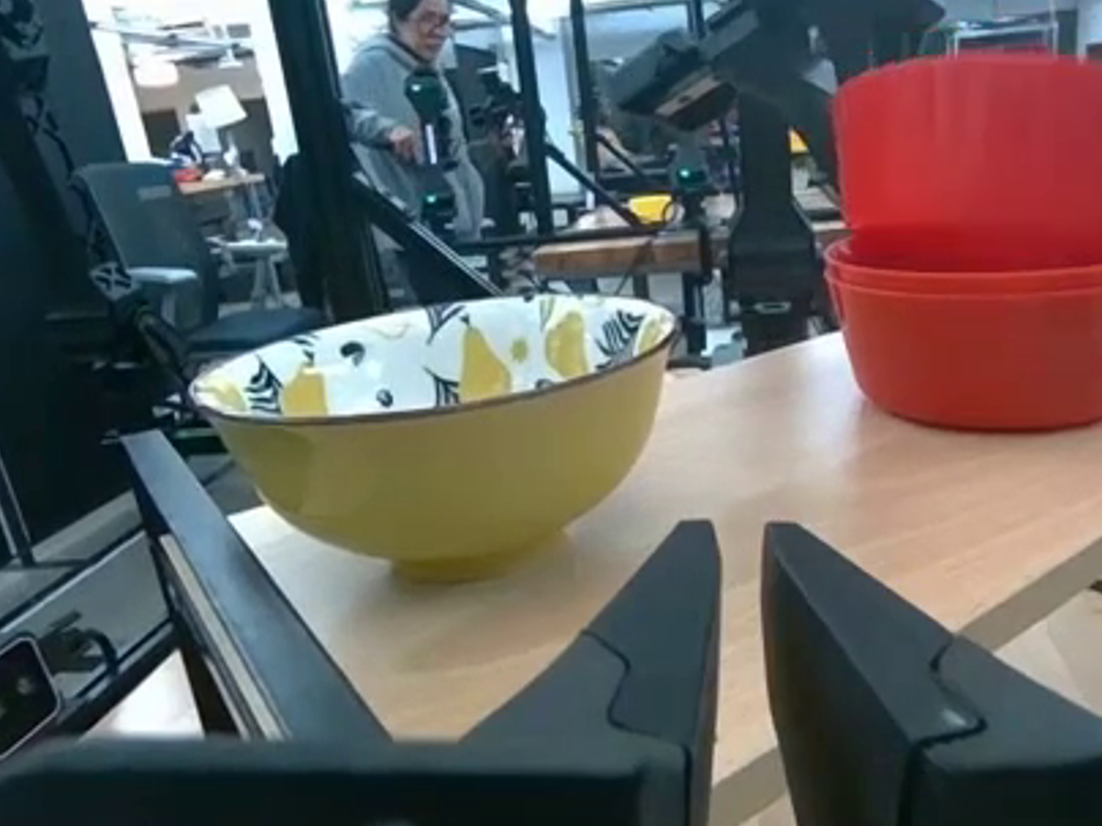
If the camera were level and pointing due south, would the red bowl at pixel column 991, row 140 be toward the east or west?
west
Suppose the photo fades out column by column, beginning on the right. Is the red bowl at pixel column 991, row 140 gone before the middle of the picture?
yes
